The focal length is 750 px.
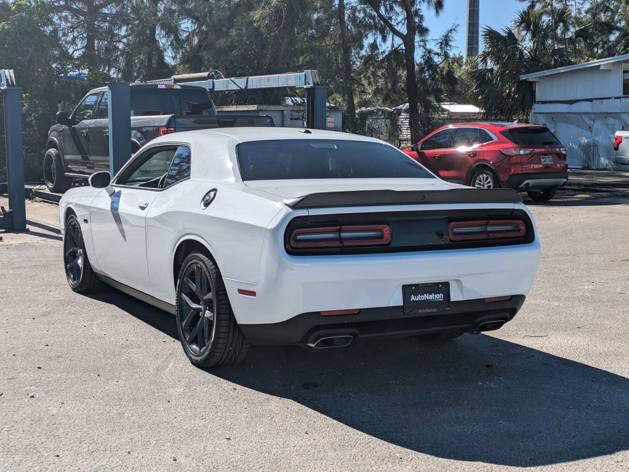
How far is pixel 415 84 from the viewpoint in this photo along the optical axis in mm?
27094

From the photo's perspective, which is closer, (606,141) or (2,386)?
(2,386)

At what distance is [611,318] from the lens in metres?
6.14

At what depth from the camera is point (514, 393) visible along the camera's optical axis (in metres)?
4.44

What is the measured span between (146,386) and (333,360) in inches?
50.2

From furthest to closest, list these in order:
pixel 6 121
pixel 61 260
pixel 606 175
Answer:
pixel 606 175
pixel 6 121
pixel 61 260

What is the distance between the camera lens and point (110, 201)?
6180 millimetres

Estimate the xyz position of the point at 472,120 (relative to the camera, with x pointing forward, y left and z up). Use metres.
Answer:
(33.25, -7.02, 5.12)

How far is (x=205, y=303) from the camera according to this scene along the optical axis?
15.4 feet

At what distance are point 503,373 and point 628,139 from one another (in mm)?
16205

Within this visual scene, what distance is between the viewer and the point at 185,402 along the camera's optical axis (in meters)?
4.21

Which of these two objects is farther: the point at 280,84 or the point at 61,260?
the point at 280,84

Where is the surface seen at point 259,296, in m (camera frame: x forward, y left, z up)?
(4.17, 0.31, -0.34)

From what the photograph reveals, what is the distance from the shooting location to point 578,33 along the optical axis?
31297 millimetres

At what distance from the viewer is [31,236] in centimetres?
1084

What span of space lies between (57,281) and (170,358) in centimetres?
301

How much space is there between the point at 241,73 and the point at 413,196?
1984cm

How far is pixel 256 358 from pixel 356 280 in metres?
1.28

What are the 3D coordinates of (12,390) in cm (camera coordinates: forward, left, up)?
(438, 176, -90)

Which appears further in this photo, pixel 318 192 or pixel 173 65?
pixel 173 65

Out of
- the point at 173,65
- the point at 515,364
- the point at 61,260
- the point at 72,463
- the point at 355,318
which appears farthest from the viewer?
the point at 173,65

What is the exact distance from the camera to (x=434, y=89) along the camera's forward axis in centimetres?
2750

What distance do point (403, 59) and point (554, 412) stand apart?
24904mm
